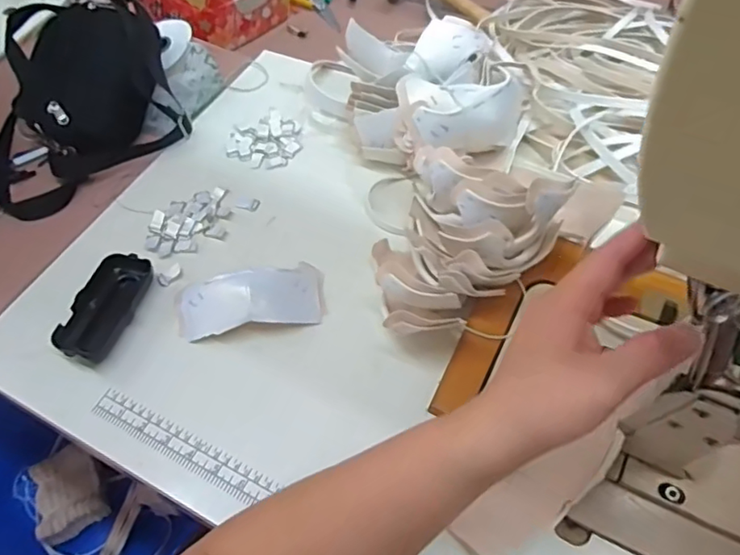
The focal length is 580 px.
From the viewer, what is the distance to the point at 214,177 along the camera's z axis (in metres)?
0.64

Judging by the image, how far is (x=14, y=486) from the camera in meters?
1.09

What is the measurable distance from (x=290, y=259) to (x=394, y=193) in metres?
0.14

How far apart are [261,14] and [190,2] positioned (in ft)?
0.39

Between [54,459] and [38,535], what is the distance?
0.15 m

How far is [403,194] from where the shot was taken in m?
0.63

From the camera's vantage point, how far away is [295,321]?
52.0cm

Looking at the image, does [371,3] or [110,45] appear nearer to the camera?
[110,45]

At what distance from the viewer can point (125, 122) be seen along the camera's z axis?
27.76 inches

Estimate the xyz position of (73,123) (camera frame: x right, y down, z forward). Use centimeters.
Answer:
(-35.0, -18.2, 65.4)

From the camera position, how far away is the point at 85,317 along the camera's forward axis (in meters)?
0.52

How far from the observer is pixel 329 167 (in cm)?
64.6

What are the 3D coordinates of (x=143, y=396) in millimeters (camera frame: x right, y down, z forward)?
(-197, 103, 486)

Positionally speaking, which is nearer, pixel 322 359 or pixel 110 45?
pixel 322 359

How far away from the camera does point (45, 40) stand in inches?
26.90

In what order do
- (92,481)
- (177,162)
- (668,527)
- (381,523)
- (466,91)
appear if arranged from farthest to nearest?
(92,481) → (177,162) → (466,91) → (668,527) → (381,523)

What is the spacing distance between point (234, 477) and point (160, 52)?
22.30 inches

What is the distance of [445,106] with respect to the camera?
566 millimetres

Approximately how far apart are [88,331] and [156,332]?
0.06 metres

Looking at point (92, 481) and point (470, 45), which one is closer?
point (470, 45)

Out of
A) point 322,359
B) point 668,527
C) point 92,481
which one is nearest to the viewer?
point 668,527

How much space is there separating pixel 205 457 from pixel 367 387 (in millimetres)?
145

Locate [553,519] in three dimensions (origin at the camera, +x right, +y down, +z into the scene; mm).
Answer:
(130, 173, 424)
